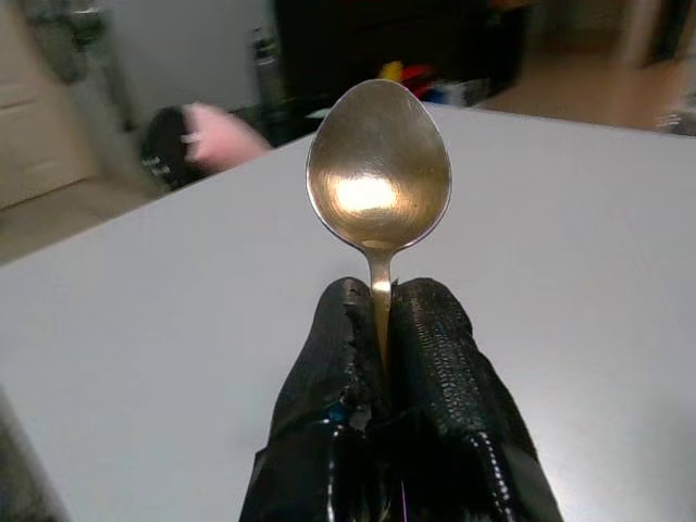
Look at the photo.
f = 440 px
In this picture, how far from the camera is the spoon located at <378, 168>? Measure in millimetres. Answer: 123 millimetres
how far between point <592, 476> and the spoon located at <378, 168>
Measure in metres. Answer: 0.183 metres
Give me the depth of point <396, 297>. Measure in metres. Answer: 0.096 metres
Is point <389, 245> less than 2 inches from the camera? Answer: no
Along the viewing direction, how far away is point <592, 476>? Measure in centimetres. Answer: 20.5 centimetres
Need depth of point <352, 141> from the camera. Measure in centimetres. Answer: 12.4 centimetres
